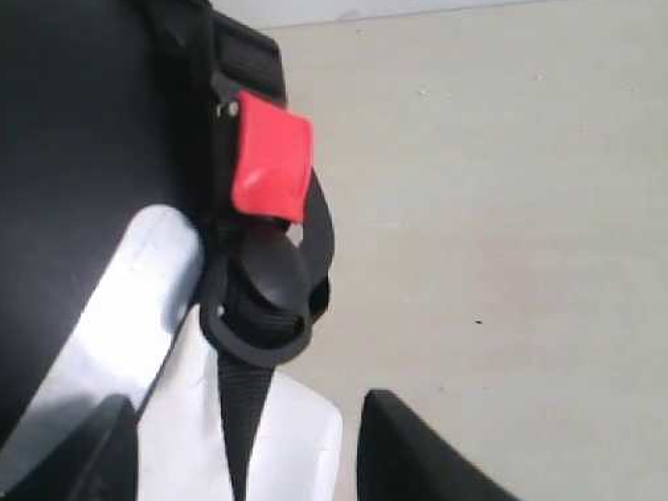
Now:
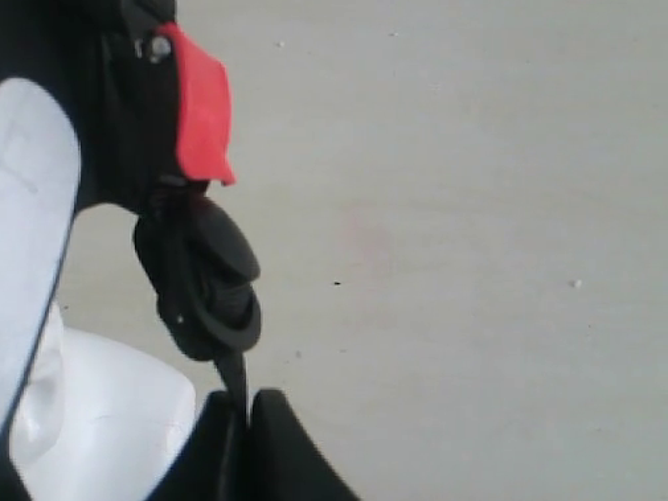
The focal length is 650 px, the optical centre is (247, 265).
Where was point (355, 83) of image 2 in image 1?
[496, 128]
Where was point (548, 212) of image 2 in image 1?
out of view
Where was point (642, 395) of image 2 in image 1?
out of view
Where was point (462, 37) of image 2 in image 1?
[609, 78]
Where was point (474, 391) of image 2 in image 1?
[621, 434]
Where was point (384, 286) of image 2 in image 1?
[526, 326]
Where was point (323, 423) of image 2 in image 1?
[465, 456]
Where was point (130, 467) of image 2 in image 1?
[285, 484]
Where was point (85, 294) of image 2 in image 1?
hidden
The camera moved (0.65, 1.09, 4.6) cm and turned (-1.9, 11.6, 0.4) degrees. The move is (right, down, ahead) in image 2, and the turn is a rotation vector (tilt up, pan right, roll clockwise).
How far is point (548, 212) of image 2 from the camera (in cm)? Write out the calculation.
In image 1: out of view, so can't triangulate
Estimated depth ≈ 44.1 cm
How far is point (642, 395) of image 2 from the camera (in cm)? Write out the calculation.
In image 1: out of view, so can't triangulate
Estimated depth ≈ 38.2 cm
